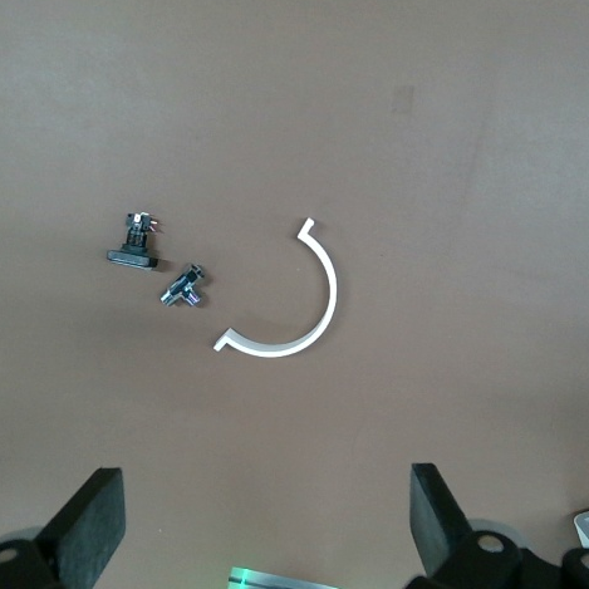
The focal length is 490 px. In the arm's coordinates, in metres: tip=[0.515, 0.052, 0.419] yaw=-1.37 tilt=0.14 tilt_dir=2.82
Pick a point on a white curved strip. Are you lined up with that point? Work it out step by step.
White curved strip: at (230, 338)
Where the gripper would land: (317, 269)
Error right in the picture ≈ -0.105 m
Error up in the picture ≈ -0.082 m
Picture right, in the arm's axes = (cos(yaw), sin(yaw)) = (cos(-1.37), sin(-1.37)) = (0.199, -0.980)
Picture up, in the arm's axes = (-sin(yaw), cos(yaw)) = (0.980, 0.199)
Move = error right · picture right + error up · picture up = -0.105 · (0.199, -0.980) + (-0.082) · (0.980, 0.199) = (-0.101, 0.087) m
Target = tip + move = (0.515, 0.052) + (-0.101, 0.087) = (0.414, 0.139) m
Distance to move = √((-0.101)² + 0.087²) = 0.133 m
Lined up (within 0.02 m)? 0.133 ≥ 0.02, so no
